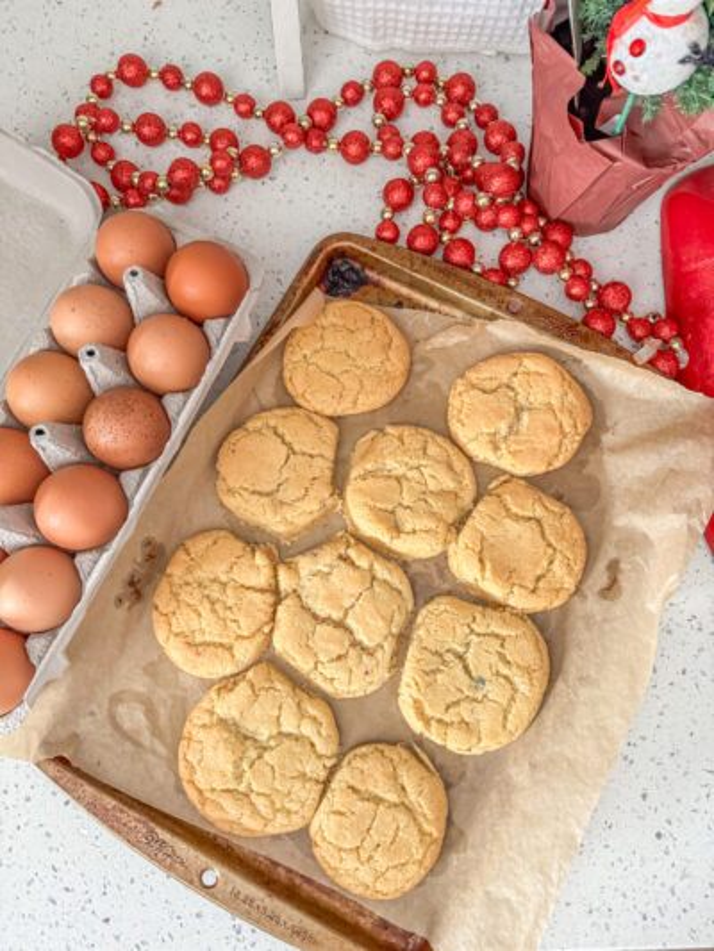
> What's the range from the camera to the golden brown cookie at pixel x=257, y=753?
25.7 in.
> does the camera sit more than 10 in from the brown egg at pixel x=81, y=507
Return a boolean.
True
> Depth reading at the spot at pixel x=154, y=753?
The camera is 25.7 in from the spot at pixel x=154, y=753.
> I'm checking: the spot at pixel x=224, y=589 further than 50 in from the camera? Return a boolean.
False
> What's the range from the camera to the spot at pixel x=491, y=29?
I'd estimate 27.3 in.
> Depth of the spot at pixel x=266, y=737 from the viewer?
It's roughly 25.8 in from the lens.
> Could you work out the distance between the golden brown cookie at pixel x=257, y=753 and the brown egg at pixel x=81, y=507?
About 6.3 in, straight-line.
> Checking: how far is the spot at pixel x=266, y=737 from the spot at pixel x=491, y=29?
Somewhere around 15.5 in.
